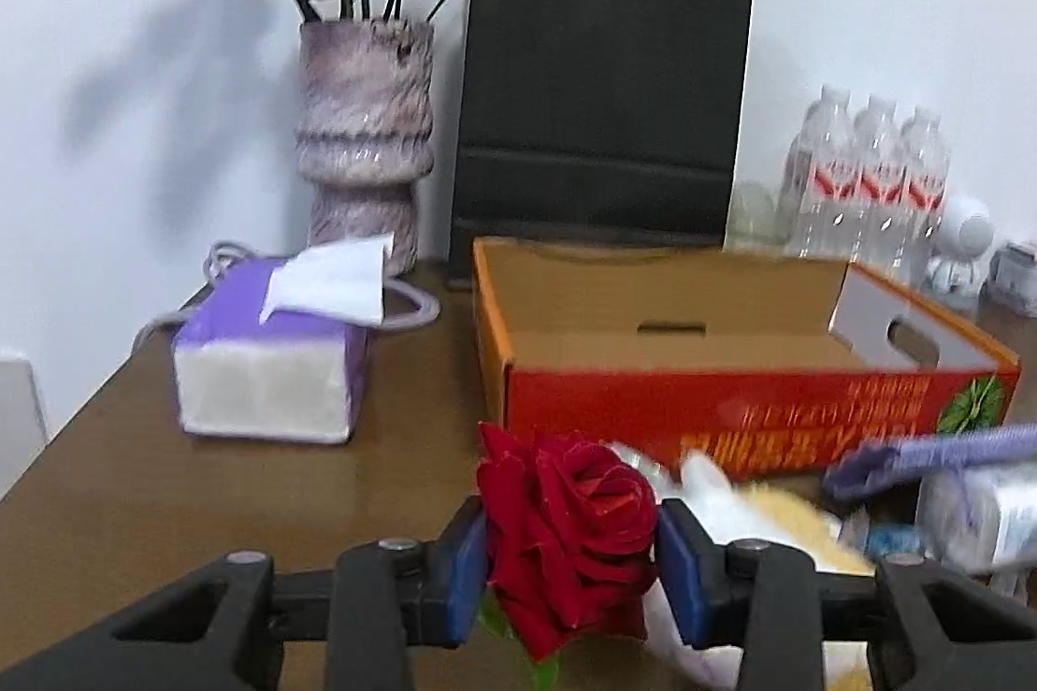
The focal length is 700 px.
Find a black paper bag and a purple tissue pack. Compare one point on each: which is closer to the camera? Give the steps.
Black paper bag: pixel (605, 74), depth: about 58.4 cm
Purple tissue pack: pixel (288, 374), depth: about 34.3 cm
Compare the depths: 34.3 < 58.4
Closer: purple tissue pack
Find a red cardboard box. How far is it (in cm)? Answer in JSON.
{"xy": [610, 374], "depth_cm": 31.6}
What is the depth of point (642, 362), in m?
0.51
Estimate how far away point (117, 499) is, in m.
0.29
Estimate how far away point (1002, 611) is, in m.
0.07
